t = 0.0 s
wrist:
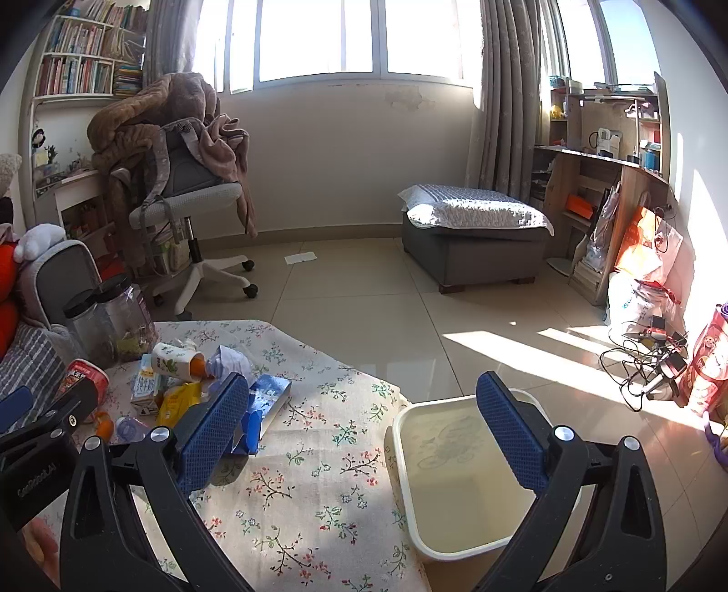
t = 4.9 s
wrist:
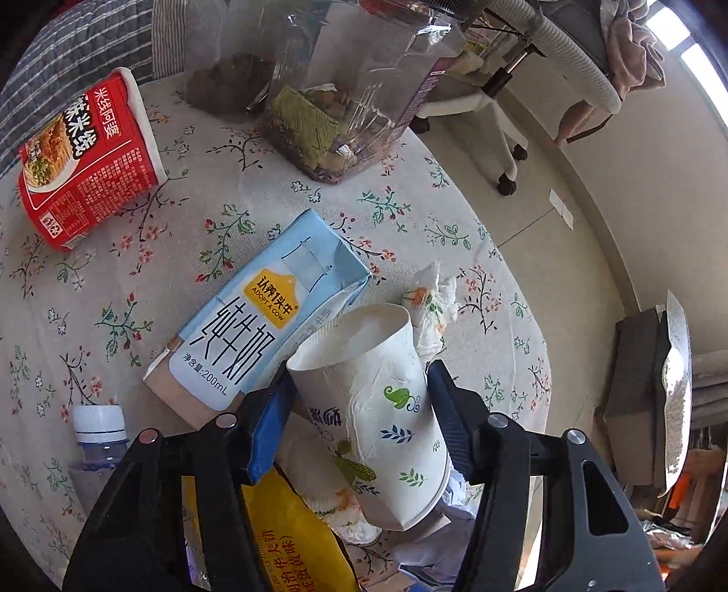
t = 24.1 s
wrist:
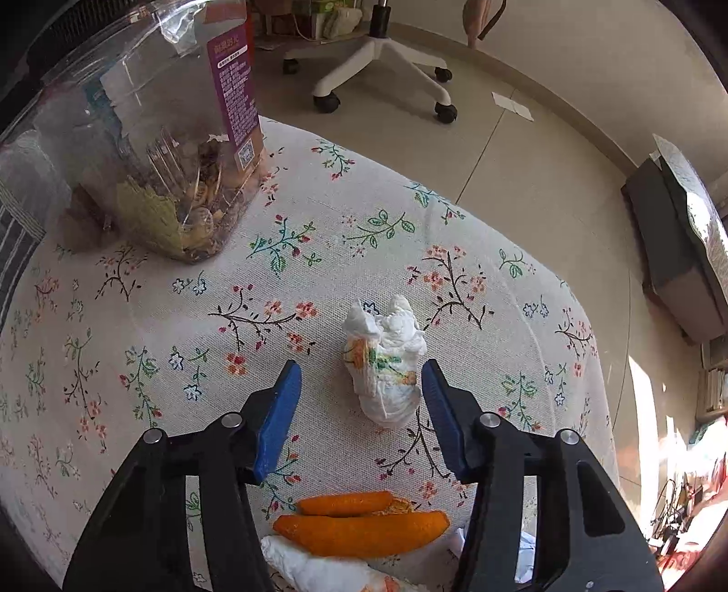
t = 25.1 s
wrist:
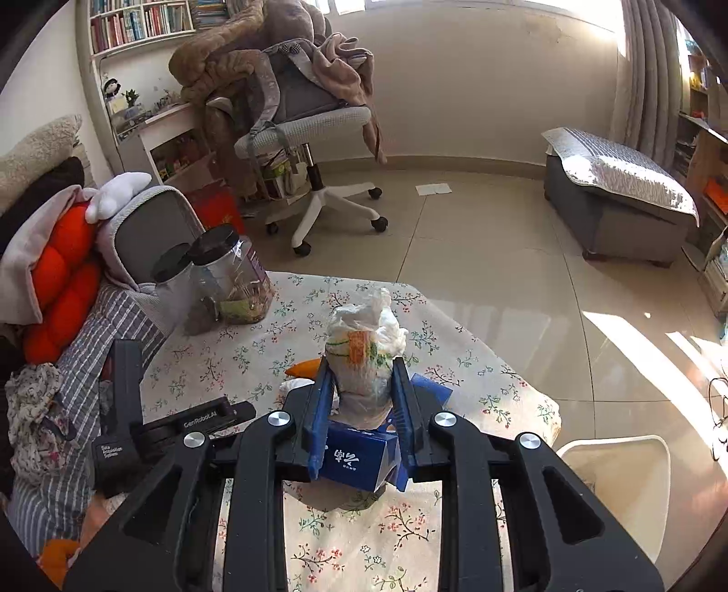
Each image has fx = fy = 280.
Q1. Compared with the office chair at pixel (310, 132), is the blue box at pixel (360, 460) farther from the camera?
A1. no

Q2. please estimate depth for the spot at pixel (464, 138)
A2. 1350 mm

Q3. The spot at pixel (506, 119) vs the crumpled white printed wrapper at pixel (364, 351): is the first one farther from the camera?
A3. yes

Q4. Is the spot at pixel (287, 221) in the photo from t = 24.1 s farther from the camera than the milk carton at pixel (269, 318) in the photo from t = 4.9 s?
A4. yes

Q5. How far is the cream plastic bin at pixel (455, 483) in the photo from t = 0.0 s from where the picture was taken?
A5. 419 mm

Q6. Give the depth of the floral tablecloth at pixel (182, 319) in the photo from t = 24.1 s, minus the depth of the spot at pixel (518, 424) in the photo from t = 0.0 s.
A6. 58 mm

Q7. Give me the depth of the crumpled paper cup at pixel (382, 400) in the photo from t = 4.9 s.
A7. 87 mm

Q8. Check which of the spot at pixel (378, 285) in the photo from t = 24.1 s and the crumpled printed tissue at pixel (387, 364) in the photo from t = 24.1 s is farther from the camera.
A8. the spot at pixel (378, 285) in the photo from t = 24.1 s

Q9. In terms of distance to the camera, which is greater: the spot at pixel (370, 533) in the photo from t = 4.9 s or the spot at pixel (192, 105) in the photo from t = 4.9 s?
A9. the spot at pixel (192, 105) in the photo from t = 4.9 s

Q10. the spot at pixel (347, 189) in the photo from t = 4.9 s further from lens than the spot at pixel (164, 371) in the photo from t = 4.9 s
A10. yes

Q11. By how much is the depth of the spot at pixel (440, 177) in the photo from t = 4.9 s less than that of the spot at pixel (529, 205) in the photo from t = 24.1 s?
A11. 335 mm

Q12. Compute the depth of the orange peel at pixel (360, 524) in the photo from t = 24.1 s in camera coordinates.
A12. 91 mm

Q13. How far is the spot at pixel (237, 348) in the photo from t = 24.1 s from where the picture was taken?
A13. 130 mm

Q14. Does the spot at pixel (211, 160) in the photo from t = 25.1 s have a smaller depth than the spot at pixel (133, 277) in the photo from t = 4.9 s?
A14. no

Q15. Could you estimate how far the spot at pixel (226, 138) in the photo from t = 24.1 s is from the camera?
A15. 115 mm

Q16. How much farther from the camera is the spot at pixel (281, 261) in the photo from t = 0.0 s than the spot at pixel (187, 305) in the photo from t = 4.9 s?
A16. 1383 mm

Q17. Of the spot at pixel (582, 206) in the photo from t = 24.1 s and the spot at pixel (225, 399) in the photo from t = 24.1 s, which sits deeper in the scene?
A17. the spot at pixel (582, 206) in the photo from t = 24.1 s

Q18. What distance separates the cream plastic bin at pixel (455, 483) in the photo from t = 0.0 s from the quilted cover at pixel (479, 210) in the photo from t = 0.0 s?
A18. 940 mm

